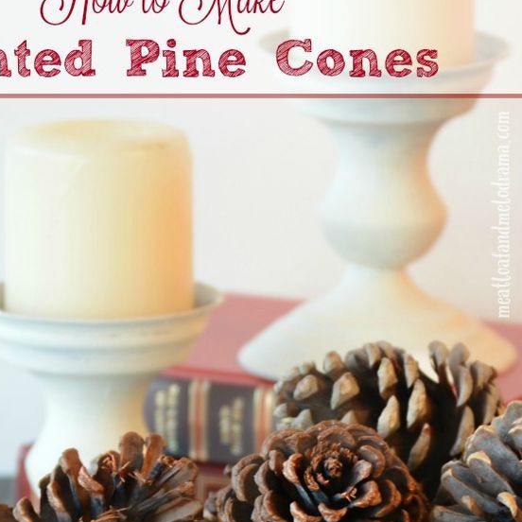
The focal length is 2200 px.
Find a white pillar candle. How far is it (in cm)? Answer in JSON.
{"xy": [97, 220], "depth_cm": 88.1}
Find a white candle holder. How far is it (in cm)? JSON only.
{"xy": [90, 370], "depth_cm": 88.1}
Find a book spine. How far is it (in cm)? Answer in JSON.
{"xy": [209, 417], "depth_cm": 98.9}
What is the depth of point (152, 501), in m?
0.687
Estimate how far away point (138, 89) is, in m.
1.161
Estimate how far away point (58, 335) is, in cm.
87.3
